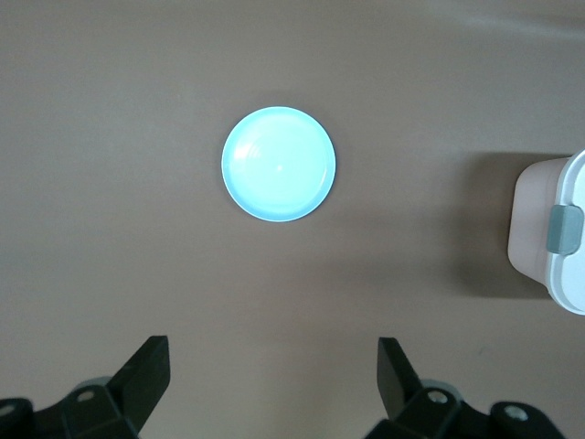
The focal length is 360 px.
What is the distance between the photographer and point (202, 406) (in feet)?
2.13

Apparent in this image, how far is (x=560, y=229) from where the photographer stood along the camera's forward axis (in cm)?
46.5

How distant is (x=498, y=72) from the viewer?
0.58 metres

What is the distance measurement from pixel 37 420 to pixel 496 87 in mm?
698

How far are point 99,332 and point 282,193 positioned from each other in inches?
16.13

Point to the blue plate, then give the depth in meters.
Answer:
(279, 165), 0.587 meters

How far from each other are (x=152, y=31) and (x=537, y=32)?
0.63 meters

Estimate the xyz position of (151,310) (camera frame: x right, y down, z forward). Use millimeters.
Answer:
(-254, 154, 622)

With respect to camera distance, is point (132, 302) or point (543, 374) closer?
point (132, 302)

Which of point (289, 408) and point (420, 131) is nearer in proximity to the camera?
point (420, 131)

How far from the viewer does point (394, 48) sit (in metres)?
0.58

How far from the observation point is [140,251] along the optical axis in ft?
2.00

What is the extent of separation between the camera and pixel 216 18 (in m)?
0.56

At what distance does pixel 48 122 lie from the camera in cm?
57.5

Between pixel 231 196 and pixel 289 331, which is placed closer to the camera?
pixel 231 196

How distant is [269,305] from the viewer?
628 mm

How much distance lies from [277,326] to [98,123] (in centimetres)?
45.8

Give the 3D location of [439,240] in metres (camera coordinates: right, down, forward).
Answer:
(0.253, 0.029, 0.621)
